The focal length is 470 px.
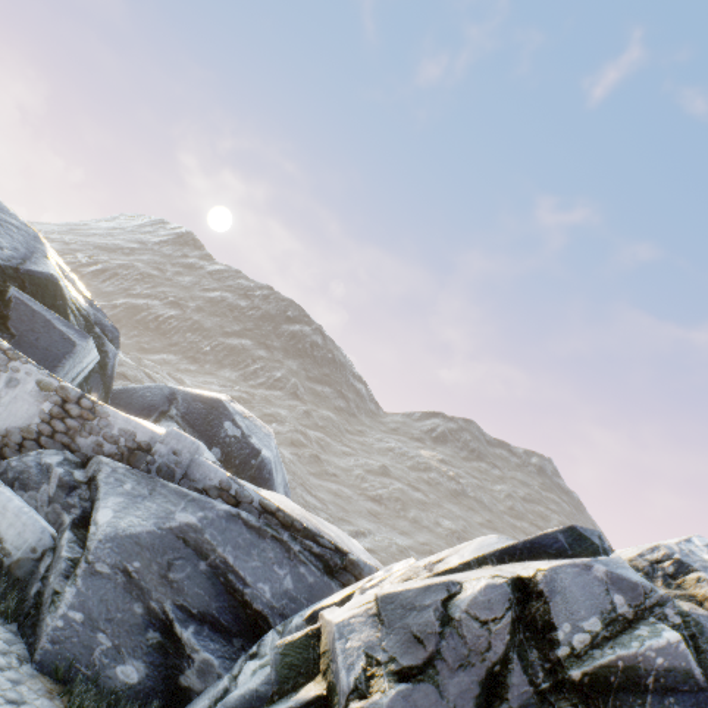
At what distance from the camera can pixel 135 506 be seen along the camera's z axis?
684 cm

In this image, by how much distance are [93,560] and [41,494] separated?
226 cm

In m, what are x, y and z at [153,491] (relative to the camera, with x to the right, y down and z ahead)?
(-3.23, 2.21, 7.24)

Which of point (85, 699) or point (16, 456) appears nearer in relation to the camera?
point (85, 699)

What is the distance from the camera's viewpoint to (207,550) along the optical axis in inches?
267

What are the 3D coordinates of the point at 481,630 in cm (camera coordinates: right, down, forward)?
(107, 241, 420)

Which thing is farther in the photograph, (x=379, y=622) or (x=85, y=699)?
(x=85, y=699)

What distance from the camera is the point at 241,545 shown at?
702cm

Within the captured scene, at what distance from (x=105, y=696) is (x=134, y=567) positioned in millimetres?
1444

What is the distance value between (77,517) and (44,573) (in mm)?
841

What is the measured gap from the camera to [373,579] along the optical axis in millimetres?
6229

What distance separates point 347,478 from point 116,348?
44.4m

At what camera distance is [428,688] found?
12.7 ft

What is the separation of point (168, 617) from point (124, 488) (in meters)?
2.10

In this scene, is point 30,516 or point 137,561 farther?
point 30,516

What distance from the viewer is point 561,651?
164 inches

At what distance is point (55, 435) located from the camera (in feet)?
27.5

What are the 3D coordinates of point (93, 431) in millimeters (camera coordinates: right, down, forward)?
(-4959, 1476, 8456)

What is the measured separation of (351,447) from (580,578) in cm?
7101

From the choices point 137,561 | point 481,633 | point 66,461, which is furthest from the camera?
point 66,461

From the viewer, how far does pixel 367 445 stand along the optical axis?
79.8 m

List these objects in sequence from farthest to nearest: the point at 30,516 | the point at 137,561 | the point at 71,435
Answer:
the point at 71,435, the point at 30,516, the point at 137,561

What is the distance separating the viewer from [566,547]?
219 inches
